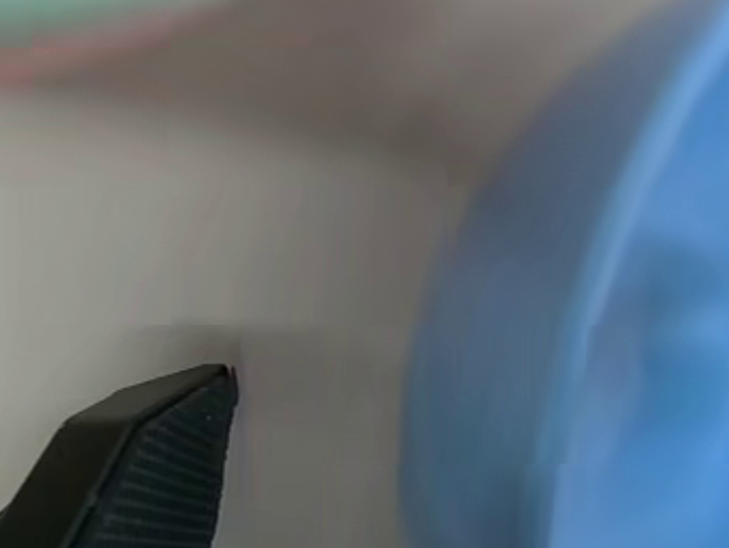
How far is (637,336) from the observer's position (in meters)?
0.128

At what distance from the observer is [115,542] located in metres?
0.070

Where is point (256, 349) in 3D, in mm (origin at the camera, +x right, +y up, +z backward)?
(-13, -10, -109)

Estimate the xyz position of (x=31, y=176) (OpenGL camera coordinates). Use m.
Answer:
(-0.036, 0.011, -0.096)

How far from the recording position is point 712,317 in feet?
0.446

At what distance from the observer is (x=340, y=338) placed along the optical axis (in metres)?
0.115

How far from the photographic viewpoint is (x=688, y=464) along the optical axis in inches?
5.53

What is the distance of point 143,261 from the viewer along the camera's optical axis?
103 mm

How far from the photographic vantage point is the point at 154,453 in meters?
0.078

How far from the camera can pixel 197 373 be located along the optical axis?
92mm

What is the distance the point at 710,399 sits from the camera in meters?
0.144

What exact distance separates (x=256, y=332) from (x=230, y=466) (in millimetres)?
17

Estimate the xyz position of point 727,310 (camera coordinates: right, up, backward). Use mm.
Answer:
(60, -6, -137)
